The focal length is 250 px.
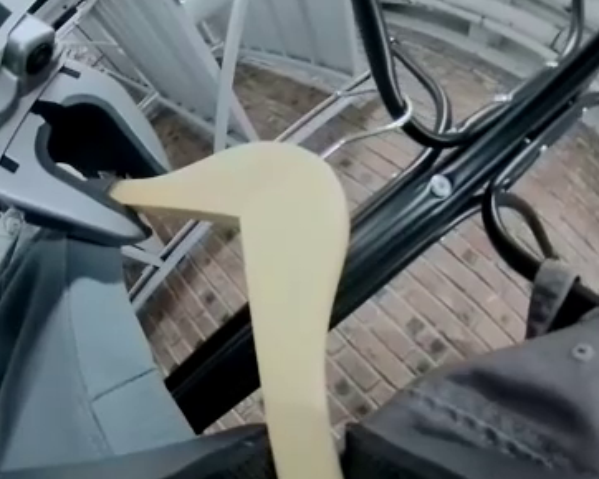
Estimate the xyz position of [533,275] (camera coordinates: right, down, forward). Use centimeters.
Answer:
(12.3, 1.3, 10.1)

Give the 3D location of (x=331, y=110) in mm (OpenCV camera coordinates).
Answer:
(95, -404, 763)

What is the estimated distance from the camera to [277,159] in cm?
11.9

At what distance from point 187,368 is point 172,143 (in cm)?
118.1

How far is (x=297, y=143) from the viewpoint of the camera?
2.473 ft

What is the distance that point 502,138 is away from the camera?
5.22 inches

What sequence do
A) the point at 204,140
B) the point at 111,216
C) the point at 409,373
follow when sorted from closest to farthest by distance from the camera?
1. the point at 111,216
2. the point at 409,373
3. the point at 204,140

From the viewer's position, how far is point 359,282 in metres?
0.145

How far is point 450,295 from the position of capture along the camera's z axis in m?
0.547

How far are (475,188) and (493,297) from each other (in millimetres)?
562

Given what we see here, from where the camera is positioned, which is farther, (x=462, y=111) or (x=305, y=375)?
(x=462, y=111)

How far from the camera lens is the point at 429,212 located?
0.138m

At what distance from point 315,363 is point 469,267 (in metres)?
0.649

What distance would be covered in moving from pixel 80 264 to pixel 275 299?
0.119 meters

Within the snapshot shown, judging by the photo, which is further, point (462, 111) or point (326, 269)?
point (462, 111)

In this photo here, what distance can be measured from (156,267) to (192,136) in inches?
25.43

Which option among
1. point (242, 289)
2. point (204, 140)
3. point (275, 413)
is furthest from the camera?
point (204, 140)

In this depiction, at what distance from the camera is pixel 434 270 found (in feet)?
1.915

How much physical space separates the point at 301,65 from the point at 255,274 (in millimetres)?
1078

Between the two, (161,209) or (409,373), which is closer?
(161,209)

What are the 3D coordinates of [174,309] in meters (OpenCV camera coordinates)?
(-0.402, 0.208, 0.733)

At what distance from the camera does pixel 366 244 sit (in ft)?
0.474

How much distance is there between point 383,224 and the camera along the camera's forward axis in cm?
14.5
